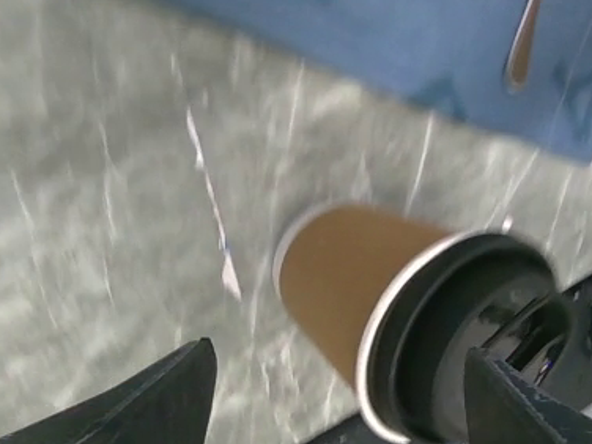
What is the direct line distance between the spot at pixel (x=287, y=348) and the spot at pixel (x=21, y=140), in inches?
Approximately 6.0 inches

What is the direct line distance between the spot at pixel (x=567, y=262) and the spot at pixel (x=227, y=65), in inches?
Approximately 11.0 inches

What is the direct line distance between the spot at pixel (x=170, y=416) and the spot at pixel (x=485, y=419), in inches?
Approximately 2.4 inches

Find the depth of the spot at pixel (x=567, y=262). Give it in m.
Approximately 0.409 metres

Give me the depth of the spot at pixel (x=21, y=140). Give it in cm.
Approximately 22.5 centimetres

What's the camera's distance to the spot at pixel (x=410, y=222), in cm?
Approximately 24.7 centimetres

